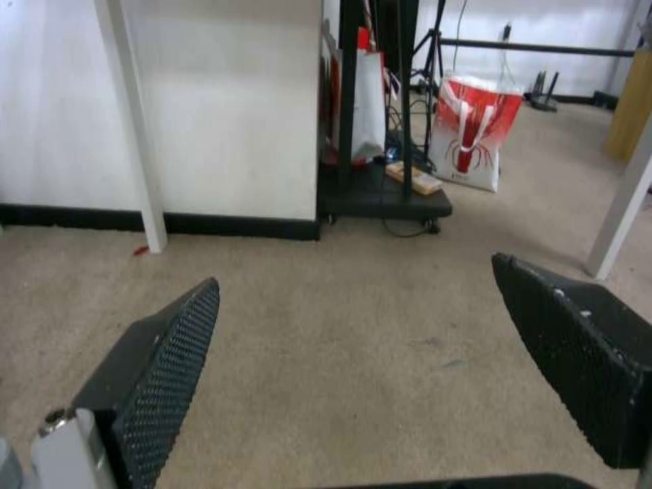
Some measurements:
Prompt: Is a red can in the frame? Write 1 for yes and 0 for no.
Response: 0

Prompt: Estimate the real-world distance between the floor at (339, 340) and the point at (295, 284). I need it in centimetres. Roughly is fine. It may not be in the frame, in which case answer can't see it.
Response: 18

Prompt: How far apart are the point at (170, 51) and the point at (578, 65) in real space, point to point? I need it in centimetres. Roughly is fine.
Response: 316

